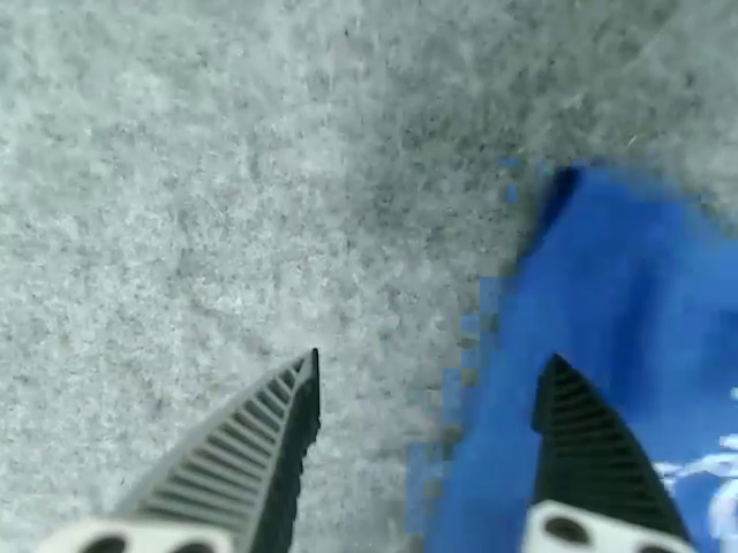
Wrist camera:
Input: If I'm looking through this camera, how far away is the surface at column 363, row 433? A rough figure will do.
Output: roughly 7 in
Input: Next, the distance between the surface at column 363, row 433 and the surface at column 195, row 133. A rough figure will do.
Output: roughly 5 in
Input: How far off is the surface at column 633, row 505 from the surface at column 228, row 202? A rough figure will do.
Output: roughly 4 in
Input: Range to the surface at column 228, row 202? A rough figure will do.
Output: roughly 5 in
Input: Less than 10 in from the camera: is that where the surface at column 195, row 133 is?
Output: yes
